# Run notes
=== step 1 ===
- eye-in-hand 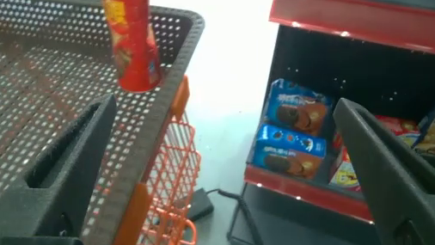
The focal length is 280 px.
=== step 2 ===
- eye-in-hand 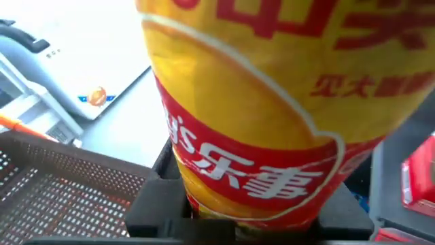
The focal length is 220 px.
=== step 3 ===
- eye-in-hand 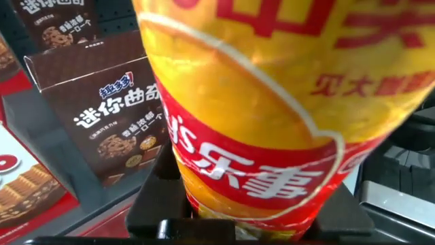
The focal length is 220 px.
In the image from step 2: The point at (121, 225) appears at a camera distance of 36.9 cm.
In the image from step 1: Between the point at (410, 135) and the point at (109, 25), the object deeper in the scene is the point at (410, 135).
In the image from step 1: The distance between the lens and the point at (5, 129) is 34.5 cm.
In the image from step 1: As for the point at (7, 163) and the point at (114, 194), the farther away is the point at (7, 163).
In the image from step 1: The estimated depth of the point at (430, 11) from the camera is 30.7 cm.
